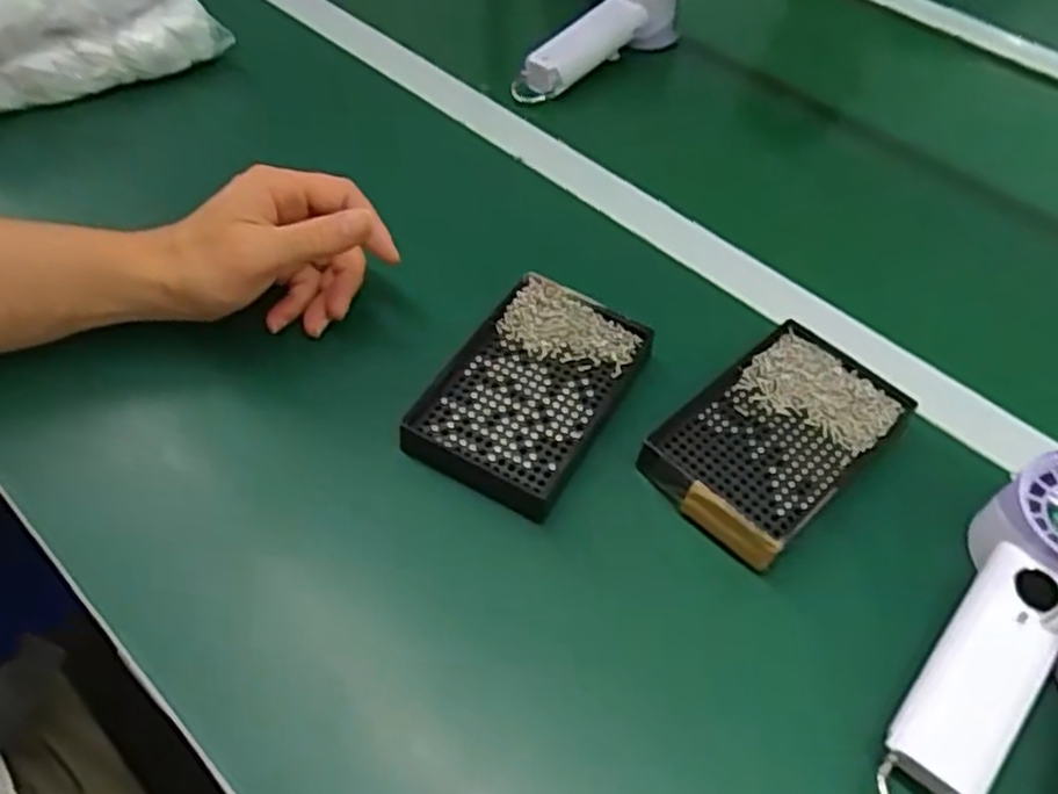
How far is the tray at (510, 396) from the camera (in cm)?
46.7
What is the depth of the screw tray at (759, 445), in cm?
45.2
